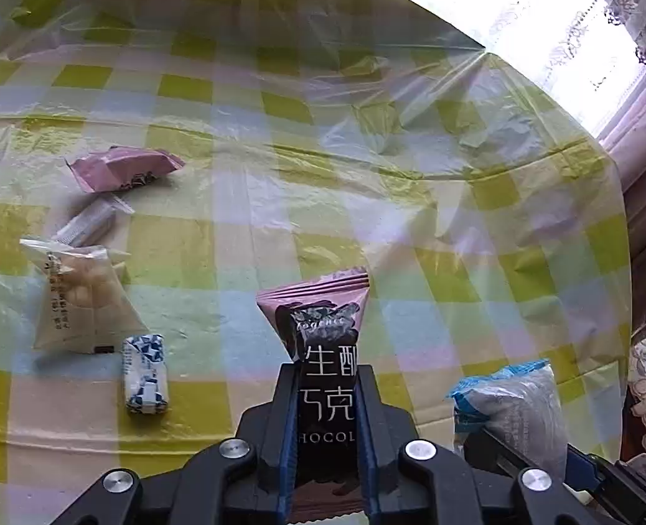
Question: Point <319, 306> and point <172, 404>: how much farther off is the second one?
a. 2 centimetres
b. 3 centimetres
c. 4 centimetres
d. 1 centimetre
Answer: c

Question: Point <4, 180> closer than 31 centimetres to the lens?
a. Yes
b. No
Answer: a

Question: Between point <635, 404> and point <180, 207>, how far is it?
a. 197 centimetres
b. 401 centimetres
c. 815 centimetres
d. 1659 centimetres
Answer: a

